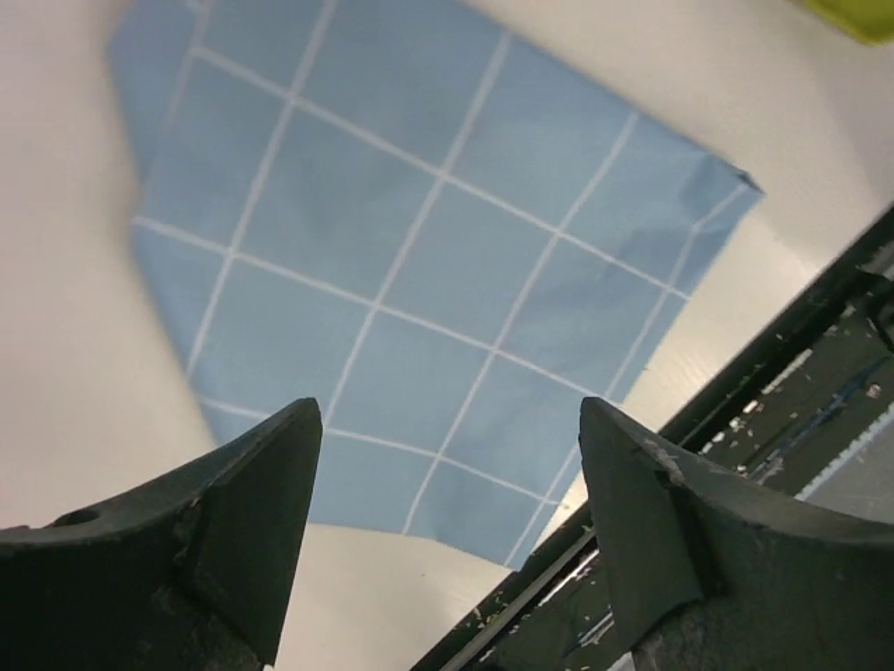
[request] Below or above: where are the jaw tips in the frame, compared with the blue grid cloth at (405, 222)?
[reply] In the frame, the jaw tips are below the blue grid cloth at (405, 222).
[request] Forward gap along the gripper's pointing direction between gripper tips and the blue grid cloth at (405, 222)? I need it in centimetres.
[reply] It's 16.3 cm.
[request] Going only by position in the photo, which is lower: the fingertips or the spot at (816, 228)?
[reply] In the photo, the fingertips appear lower than the spot at (816, 228).
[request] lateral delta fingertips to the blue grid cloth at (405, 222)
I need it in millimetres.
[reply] It's 24 mm left.
